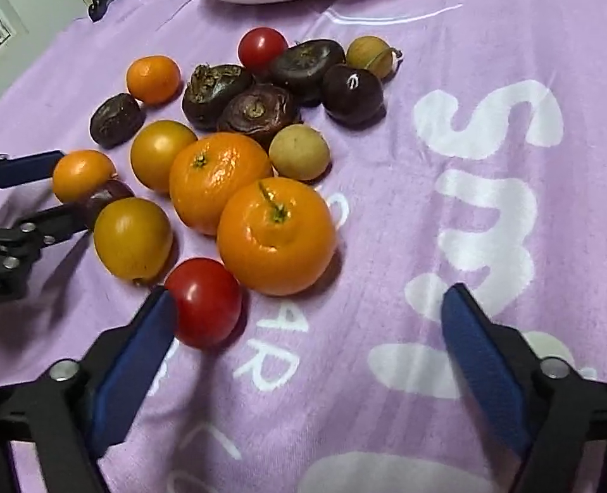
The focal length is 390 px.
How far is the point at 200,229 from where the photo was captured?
154 mm

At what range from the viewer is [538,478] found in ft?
0.153

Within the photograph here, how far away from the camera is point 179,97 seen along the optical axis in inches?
9.42

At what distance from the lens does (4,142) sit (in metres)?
0.327

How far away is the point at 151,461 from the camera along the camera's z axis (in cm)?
12.5

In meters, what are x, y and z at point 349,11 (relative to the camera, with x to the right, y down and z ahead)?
(0.032, -0.162, 0.233)

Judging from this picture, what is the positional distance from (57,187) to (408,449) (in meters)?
0.214

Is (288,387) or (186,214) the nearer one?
(288,387)

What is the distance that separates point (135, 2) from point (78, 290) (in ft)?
1.337

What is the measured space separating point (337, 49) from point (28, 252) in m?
0.183

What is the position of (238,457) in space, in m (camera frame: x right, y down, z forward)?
(-0.022, 0.073, 0.118)

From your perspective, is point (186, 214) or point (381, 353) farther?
point (186, 214)

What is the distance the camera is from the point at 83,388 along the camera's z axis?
2.80 inches

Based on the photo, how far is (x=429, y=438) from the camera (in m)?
0.103

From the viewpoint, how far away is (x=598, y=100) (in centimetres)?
13.3

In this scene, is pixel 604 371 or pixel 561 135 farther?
pixel 561 135

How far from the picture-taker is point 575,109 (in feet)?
0.443

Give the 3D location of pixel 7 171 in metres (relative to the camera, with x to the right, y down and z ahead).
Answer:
(-0.194, -0.040, 0.197)

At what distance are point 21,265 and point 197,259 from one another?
86 mm

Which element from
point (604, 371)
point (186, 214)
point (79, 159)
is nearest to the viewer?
point (604, 371)

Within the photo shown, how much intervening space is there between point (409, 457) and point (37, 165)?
26.2 centimetres

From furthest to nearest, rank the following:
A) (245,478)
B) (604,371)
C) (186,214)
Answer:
(186,214) → (245,478) → (604,371)

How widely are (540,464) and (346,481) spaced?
0.230 feet
